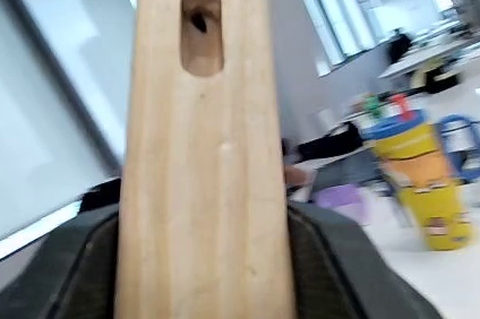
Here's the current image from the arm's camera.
Which is smaller in real life, the cup or the mortise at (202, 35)? Return JSON.
Answer: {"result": "mortise"}
To bring the mortise to the cup, should the robot move it toward the left or the right side of the image? Return JSON.
Answer: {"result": "right"}
The mortise is where the cup needs to go. Does it have to move closer to the camera or farther from the camera? Return JSON.
Answer: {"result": "closer"}
